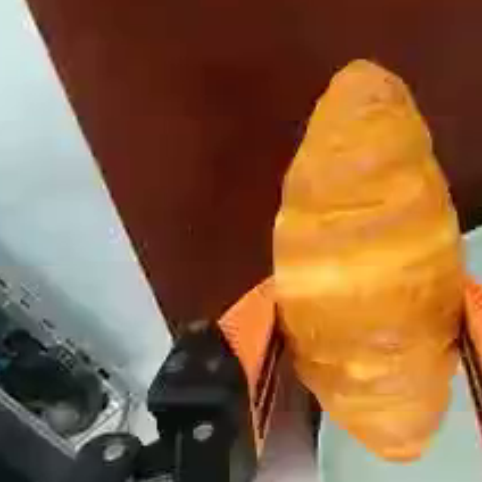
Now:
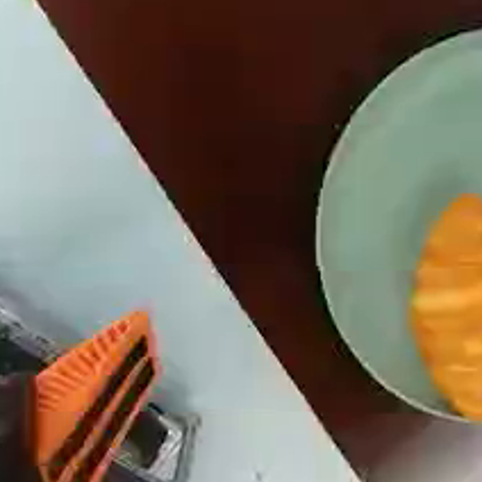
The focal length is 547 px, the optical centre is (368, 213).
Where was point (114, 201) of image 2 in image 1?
hidden
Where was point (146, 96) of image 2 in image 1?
[162, 202]
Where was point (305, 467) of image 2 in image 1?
hidden
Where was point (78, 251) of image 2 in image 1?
[56, 195]
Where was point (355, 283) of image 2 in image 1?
[352, 447]
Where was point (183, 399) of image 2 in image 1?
[133, 365]
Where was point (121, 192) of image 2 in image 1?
hidden
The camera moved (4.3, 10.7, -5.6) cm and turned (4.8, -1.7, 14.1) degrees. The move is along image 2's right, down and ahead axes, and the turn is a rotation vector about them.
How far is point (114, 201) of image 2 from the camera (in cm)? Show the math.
Match in image 1: hidden, so can't triangulate
Estimated depth ≈ 102.2 cm
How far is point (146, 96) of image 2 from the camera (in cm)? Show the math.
Match in image 1: (162, 202)
Lens distortion: small
With the camera's turn undone = (162, 202) rotated by (-4.8, 1.7, -14.1) degrees = (188, 296)
Shift in y = 296 − 96 = 200 px
Pixels from centre = 296 − 213 = 83 px
Depth = (focal length × move down − pixels from centre × move ahead) / shift = (547 × 10.7 − 83 × (-5.6)) / 200 = (5852.9 − (-464.8)) / 200 = 6317.7 / 200 = 31.6 cm
